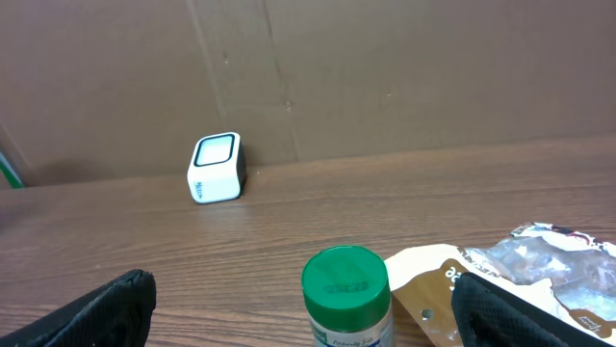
Question: In the wrist view, how should the gripper be shifted to sit in line with the green lid located at (347, 295)?
Answer: 1.1 inches right / 3.8 inches down.

Question: How far should the end effector advance along its axis to be level with the green lid located at (347, 295)?
Answer: 3.5 inches.

